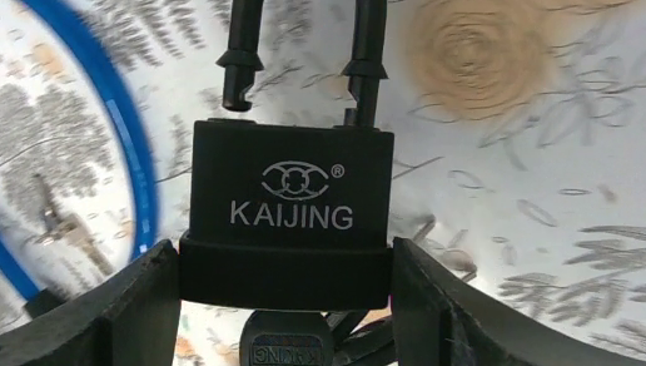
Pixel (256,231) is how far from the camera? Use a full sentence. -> The camera is separated from pixel (256,231) by 0.138m.
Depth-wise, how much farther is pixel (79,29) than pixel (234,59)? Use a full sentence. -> The additional distance from the camera to pixel (79,29), beyond pixel (234,59), is 0.077m.
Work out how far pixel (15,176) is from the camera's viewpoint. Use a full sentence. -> In camera coordinates, pixel (15,176) has a depth of 0.305m.
